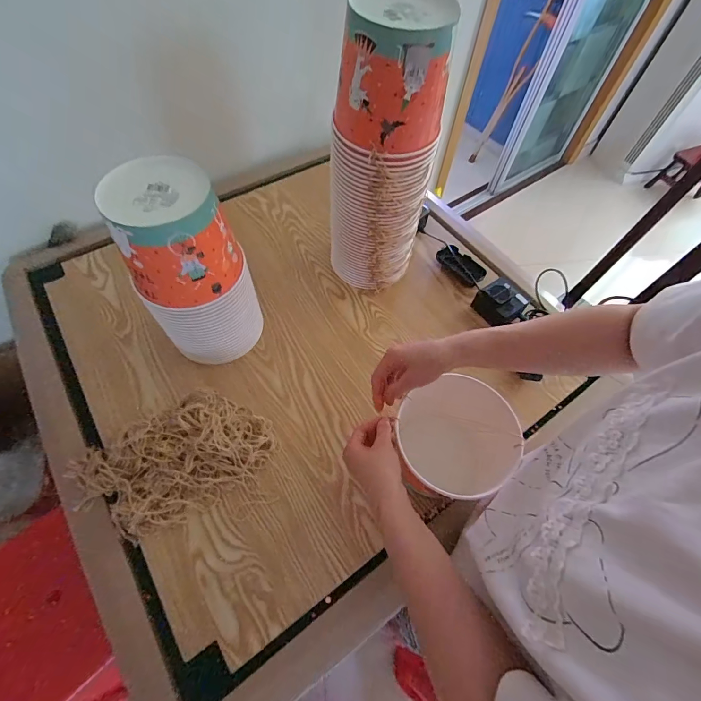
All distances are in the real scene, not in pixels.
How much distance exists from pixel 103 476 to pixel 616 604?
604 millimetres

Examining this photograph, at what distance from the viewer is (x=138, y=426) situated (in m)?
0.55

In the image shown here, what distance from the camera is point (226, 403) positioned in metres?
0.60

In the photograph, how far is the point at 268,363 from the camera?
0.65 metres

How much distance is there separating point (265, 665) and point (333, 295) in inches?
22.87

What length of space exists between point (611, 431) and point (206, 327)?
0.57 m

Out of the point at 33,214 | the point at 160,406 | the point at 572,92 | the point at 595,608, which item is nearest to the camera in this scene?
the point at 595,608

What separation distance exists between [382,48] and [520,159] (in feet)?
6.82

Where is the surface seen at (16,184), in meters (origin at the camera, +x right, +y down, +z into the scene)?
(-0.801, -0.397, 0.861)

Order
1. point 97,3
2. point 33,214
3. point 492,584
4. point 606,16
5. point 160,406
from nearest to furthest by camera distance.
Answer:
point 492,584 → point 160,406 → point 97,3 → point 33,214 → point 606,16

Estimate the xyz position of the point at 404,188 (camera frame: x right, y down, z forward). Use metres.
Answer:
(0.082, -0.245, 0.542)

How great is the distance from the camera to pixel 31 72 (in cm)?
74.7

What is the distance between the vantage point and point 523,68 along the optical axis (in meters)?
1.78

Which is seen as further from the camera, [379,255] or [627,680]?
[379,255]

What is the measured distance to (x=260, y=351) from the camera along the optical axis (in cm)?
65.9

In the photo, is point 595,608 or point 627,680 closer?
point 627,680

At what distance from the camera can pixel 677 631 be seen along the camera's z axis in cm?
16.8

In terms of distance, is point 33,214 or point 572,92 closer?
point 33,214

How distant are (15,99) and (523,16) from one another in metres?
2.22

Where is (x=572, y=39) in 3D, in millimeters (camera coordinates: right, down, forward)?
(965, -1354, 1561)

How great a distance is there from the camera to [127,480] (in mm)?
513

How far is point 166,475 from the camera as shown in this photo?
1.699 ft

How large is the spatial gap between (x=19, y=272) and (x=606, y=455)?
1004 mm
